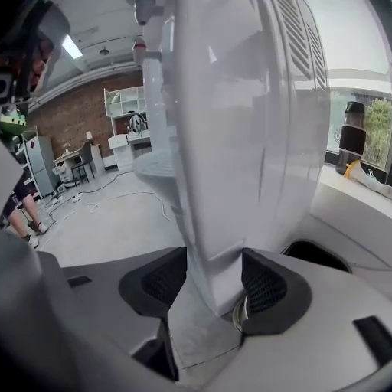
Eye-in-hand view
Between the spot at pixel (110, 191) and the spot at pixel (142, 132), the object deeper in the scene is the spot at pixel (142, 132).
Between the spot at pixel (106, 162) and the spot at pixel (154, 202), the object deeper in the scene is the spot at pixel (106, 162).
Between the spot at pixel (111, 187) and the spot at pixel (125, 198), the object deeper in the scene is the spot at pixel (111, 187).
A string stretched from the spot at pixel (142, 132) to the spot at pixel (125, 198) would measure one hundred eighty-seven centimetres.
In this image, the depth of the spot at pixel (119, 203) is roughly one hundred eight centimetres.
